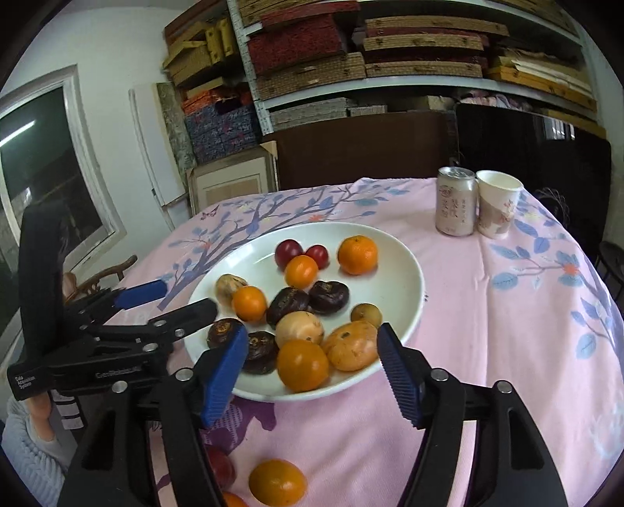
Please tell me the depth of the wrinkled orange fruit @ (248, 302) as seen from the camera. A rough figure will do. About 23 cm.
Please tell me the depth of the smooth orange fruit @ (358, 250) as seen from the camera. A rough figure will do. About 26 cm.
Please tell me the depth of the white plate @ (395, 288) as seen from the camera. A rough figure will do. About 24 cm.
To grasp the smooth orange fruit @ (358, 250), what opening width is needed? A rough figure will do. My estimate is 4 cm.
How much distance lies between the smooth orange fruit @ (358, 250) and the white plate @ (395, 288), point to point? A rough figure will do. It comes to 6 cm.
